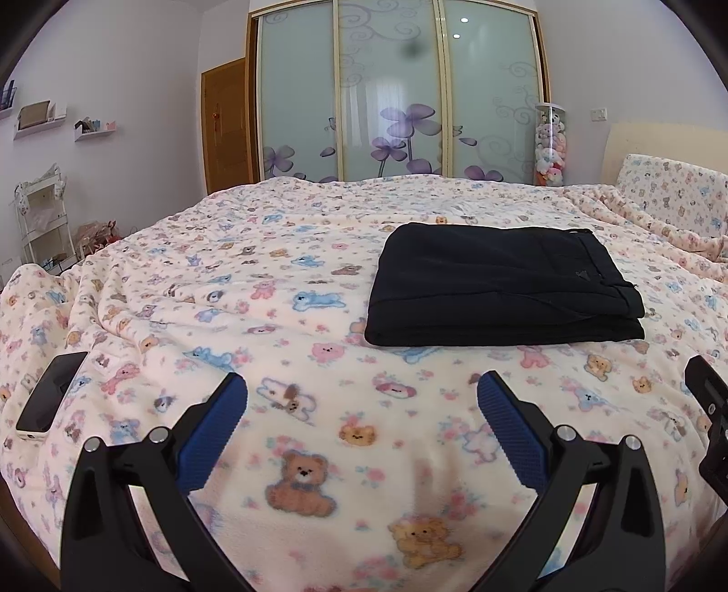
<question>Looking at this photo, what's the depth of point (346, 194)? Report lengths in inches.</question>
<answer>37.9 in</answer>
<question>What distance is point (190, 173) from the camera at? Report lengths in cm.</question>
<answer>253.9 cm</answer>
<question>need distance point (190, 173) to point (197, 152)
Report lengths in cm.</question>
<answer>29.3 cm</answer>
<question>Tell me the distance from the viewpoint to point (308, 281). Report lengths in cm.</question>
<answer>32.9 cm</answer>
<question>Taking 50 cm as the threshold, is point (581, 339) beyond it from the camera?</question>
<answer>Nope</answer>
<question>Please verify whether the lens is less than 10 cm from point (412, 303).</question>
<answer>Nope</answer>
